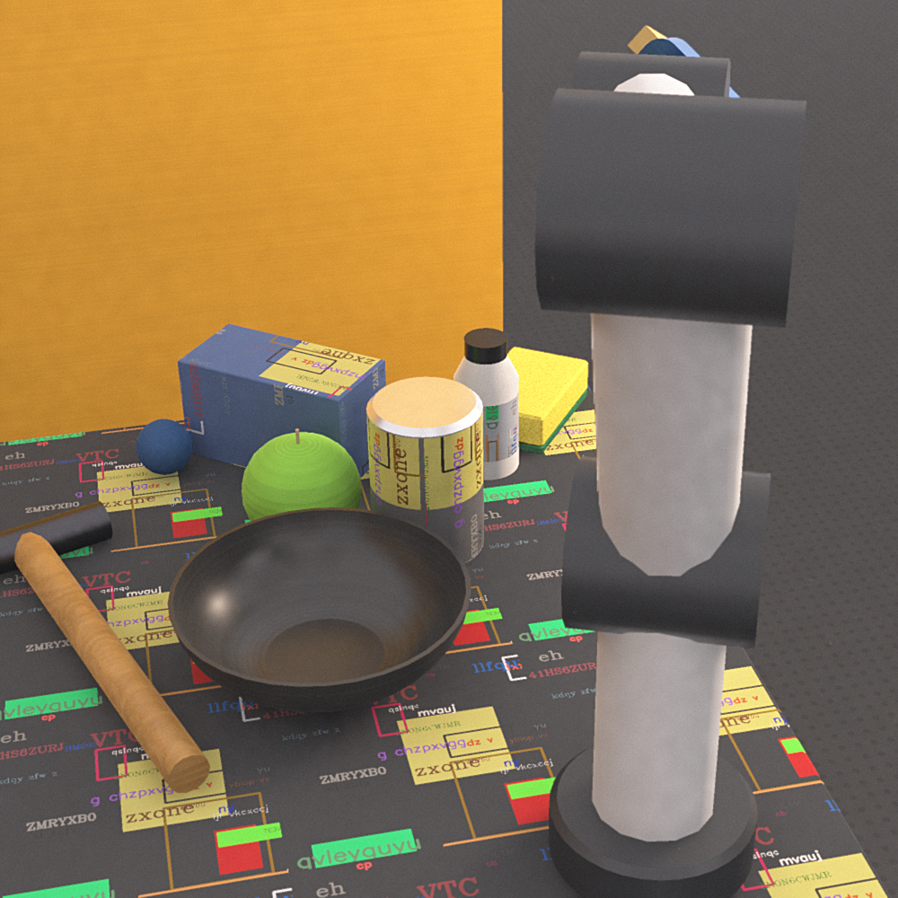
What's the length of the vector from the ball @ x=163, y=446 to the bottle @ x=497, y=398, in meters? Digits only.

0.237

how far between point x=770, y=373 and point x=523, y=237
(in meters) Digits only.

0.783

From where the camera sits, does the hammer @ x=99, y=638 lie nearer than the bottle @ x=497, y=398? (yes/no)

yes

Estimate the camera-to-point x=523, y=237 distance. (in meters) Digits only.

3.786

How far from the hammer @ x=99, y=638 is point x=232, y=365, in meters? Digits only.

0.258

